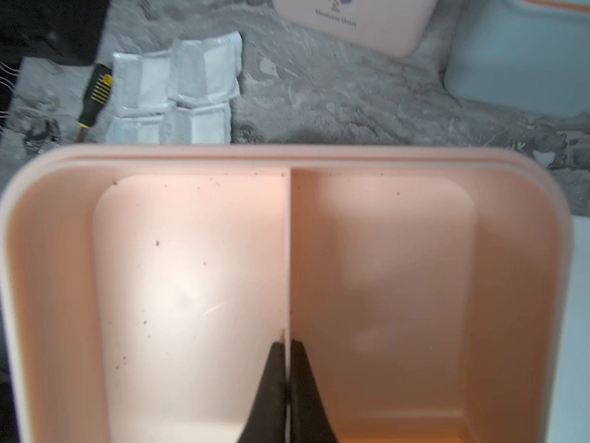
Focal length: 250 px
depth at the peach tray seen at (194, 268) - 107 millimeters
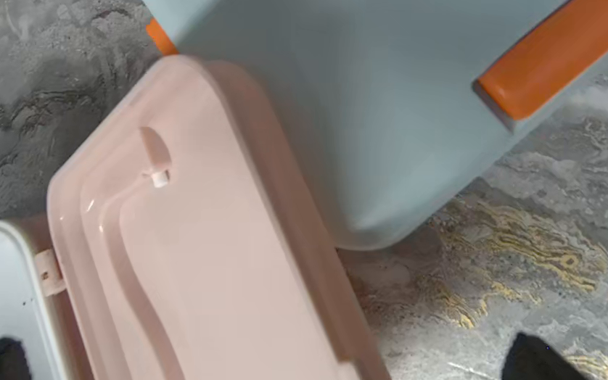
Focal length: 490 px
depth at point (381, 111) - 160 millimeters
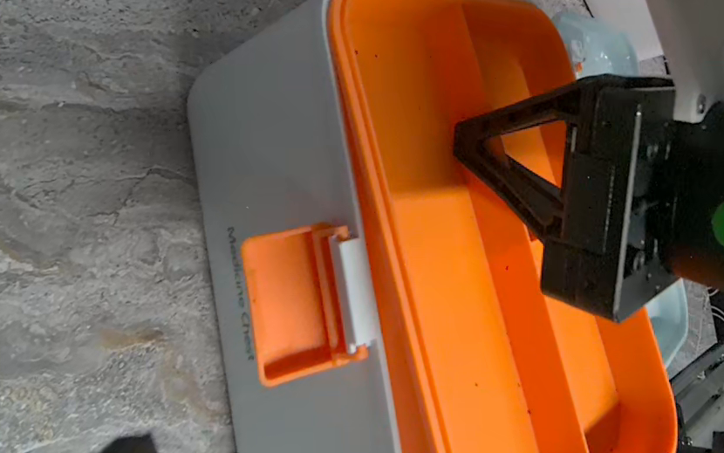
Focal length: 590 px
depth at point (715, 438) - 95 millimeters
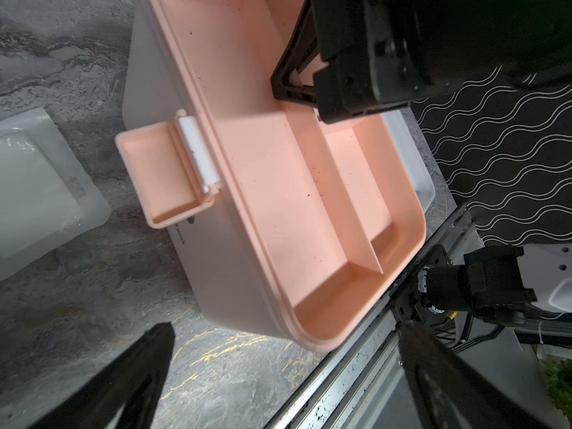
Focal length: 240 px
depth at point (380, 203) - 222 millimeters
